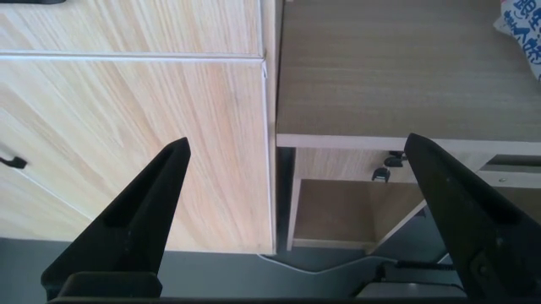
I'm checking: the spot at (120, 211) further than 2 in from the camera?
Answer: Yes.
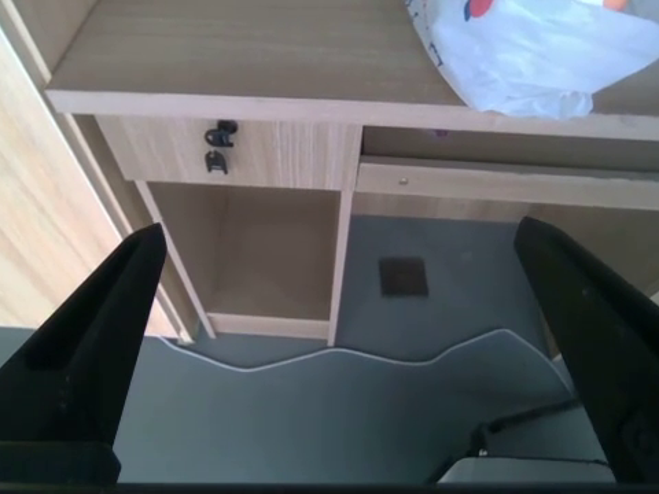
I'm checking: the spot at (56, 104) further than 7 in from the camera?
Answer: Yes.
